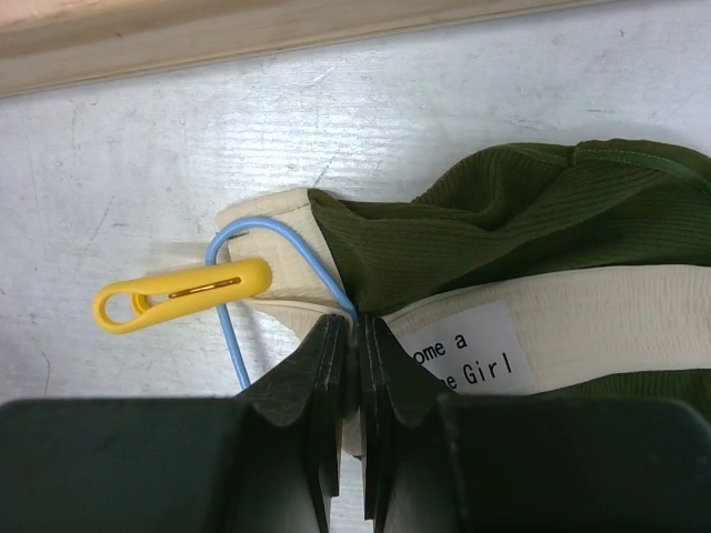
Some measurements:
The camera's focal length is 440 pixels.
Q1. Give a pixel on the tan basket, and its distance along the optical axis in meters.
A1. I can't see the tan basket here.

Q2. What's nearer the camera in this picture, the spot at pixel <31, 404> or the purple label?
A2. I can't spot any purple label.

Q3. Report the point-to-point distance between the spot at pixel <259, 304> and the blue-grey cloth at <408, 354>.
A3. There isn't a blue-grey cloth in this view.

Q4. Point to the label, then give the depth in meters.
A4. <461, 347>, 0.148 metres

